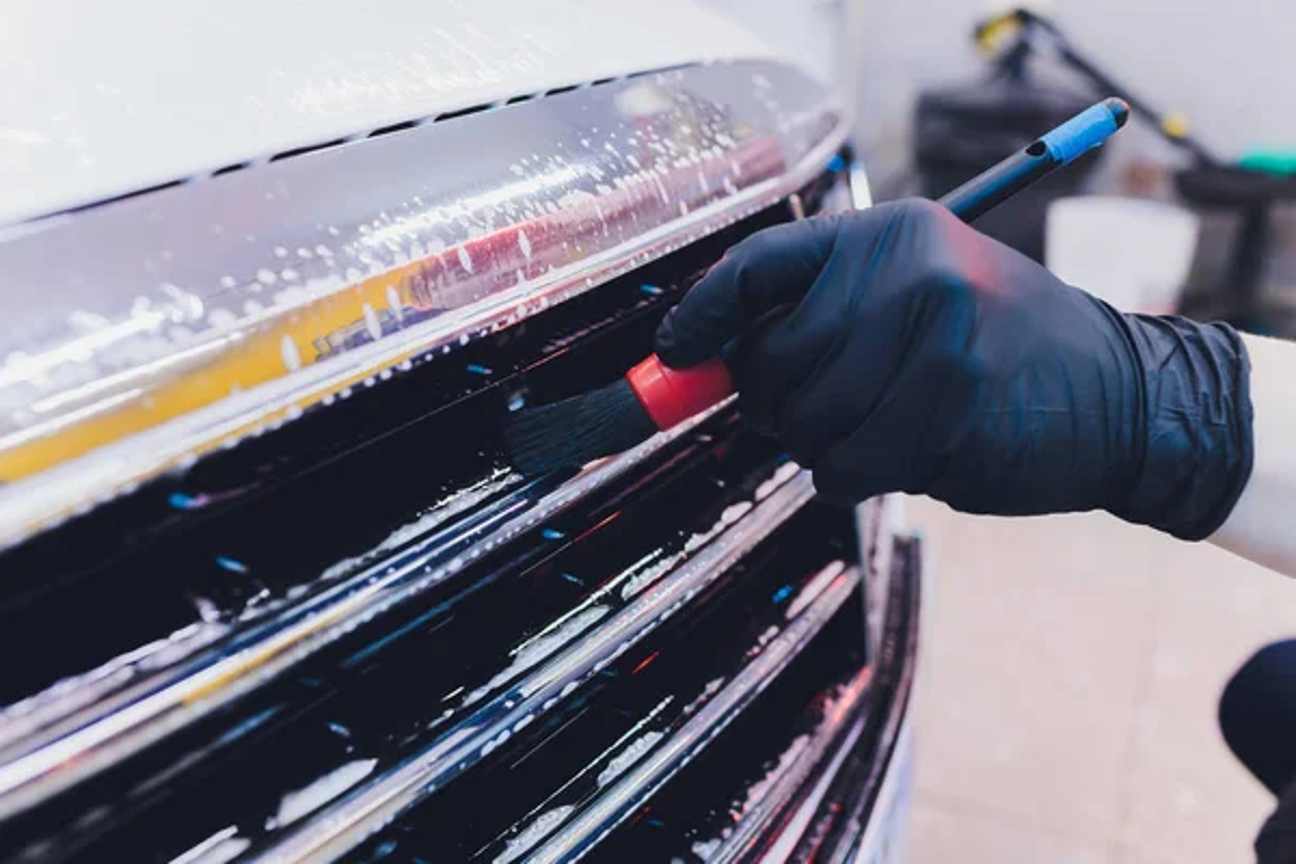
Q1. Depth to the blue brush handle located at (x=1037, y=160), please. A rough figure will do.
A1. I'd estimate 414 mm.

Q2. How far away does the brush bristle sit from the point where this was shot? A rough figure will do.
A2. Approximately 377 mm.

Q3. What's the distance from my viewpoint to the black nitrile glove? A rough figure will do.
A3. Depth: 386 mm.

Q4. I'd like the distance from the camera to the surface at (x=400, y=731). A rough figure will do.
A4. 350 mm or so.

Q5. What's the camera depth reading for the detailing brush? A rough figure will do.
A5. I'd estimate 393 mm.

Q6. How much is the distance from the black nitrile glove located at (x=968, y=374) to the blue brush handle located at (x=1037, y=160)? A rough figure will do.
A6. Somewhere around 84 mm.

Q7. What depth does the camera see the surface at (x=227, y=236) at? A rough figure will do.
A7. I'd say 339 mm.

